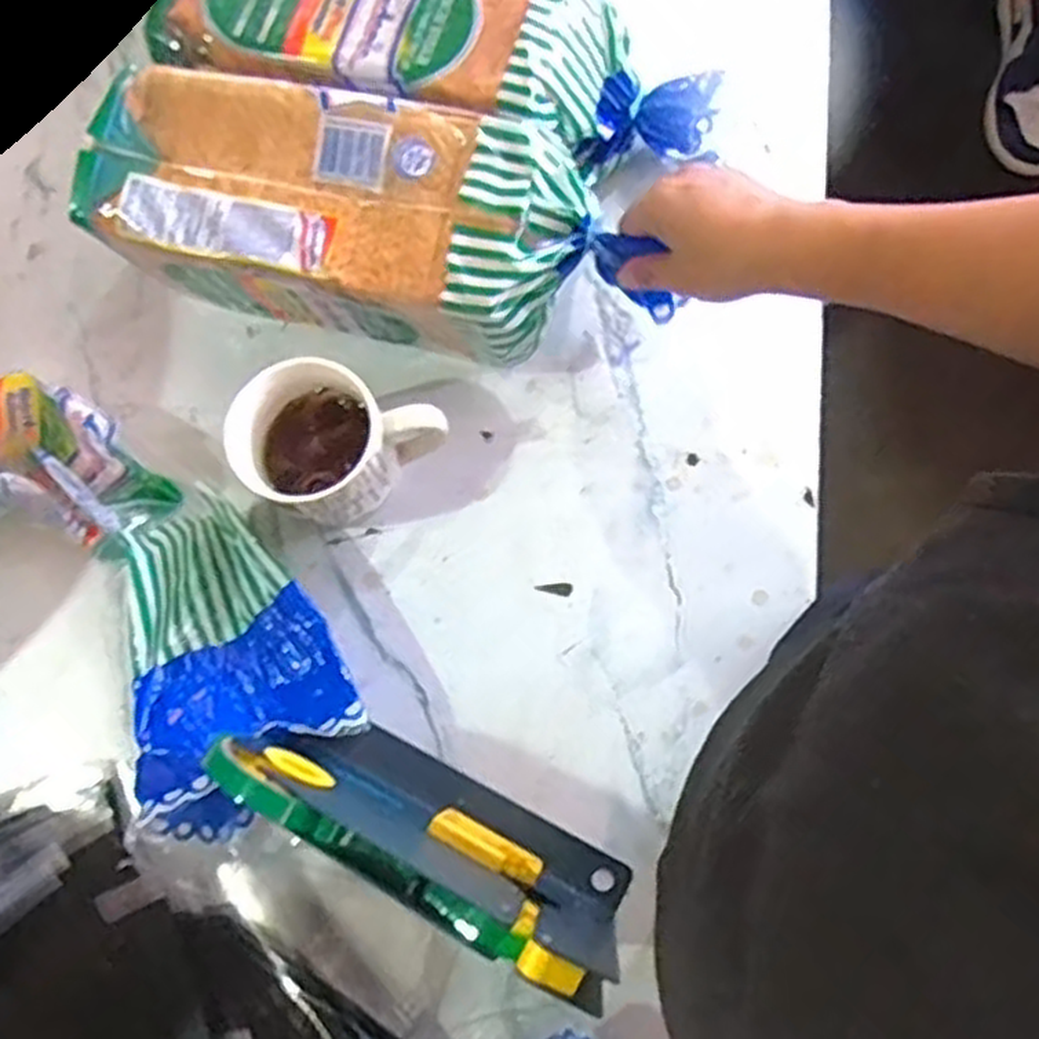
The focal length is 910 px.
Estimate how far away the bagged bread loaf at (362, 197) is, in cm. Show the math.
Edges: (76, 154), (582, 259)
Real size ≈ 32.1 cm
Size in pixels = √((582 - 76)² + (259 - 154)²) = 517 px
Depth = focal length · real size / size in pixels = 910 · 32.1 / 517 = 56.5 cm
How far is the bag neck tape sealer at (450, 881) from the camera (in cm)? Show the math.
Edges: (213, 744), (618, 970)
Real size ≈ 23.6 cm
Size in pixels = √((618 - 213)² + (970 - 744)²) = 464 px
Depth = focal length · real size / size in pixels = 910 · 23.6 / 464 = 46.3 cm
